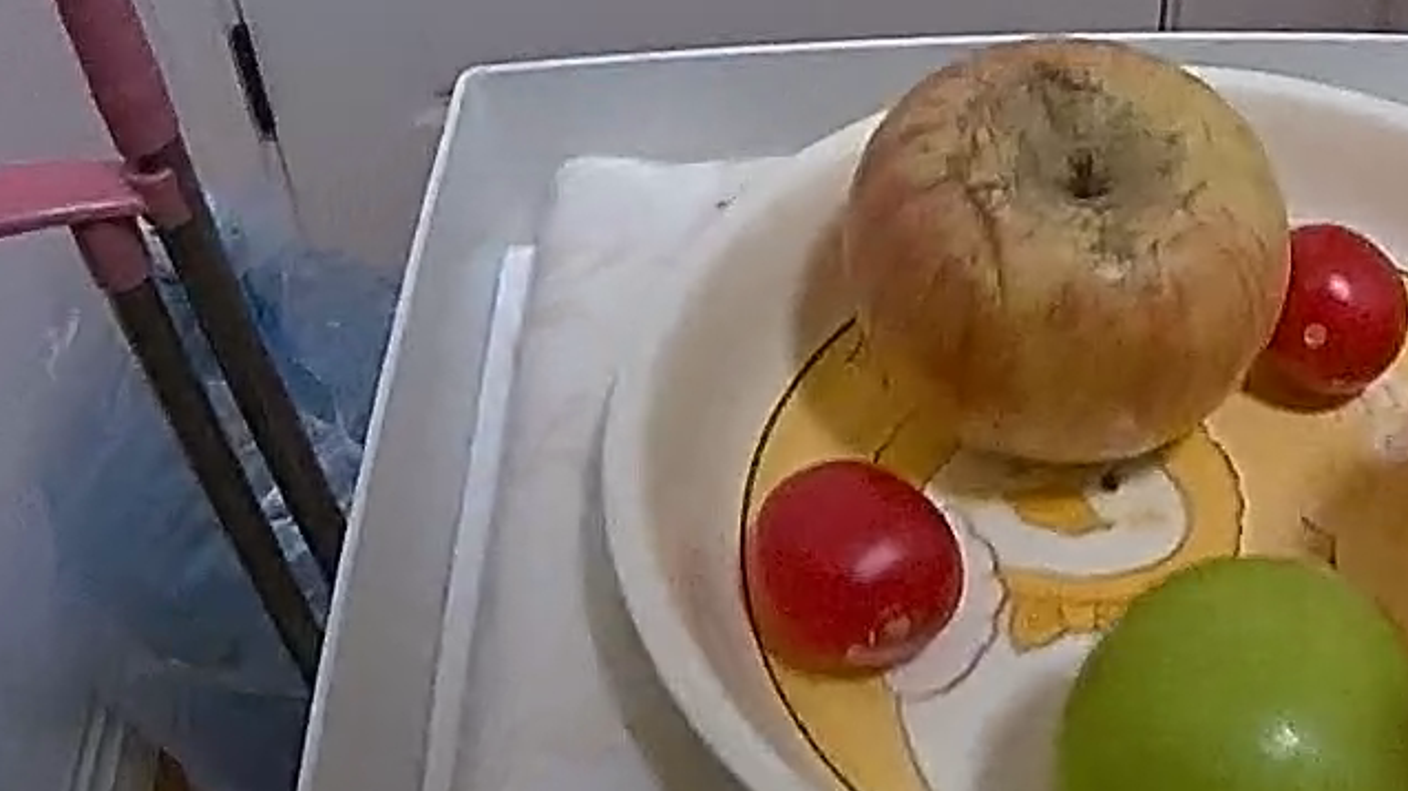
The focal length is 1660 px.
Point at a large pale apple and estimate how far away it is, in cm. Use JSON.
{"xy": [1066, 248], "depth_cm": 24.5}
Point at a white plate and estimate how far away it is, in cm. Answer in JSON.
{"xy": [664, 520], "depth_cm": 24.8}
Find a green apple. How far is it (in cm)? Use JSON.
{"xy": [1249, 763], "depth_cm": 19.5}
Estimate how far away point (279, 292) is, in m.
0.844
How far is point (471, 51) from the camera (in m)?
1.295
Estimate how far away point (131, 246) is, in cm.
45.5
